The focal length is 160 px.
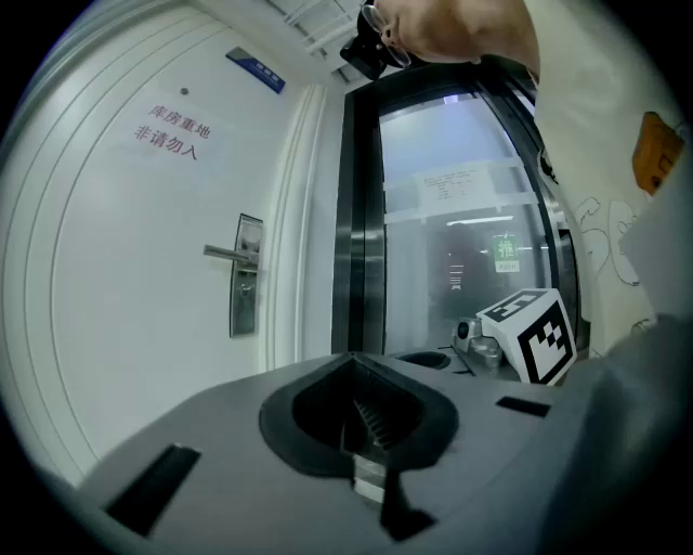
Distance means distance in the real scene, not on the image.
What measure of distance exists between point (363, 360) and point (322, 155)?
0.713 m

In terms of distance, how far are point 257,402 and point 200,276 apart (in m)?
0.402

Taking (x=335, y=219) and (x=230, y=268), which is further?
(x=335, y=219)

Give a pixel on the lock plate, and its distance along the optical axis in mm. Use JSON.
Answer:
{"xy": [248, 278], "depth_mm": 401}

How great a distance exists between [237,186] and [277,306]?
353 millimetres

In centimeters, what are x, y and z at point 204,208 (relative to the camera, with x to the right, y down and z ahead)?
(-34.5, -16.3, 30.0)

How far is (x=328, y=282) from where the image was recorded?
0.642 meters

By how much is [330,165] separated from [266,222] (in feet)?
1.276

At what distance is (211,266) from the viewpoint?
32.8cm

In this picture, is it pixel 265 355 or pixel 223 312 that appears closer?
pixel 223 312

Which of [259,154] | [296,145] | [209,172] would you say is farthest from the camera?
[296,145]

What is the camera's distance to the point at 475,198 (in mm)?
529

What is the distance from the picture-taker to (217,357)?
0.326 metres

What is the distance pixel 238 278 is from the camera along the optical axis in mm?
381

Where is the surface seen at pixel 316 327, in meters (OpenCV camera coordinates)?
(-0.116, 0.191, 0.588)

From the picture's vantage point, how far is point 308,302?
1.815ft

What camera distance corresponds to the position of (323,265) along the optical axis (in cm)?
61.7

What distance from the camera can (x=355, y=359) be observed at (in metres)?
0.096
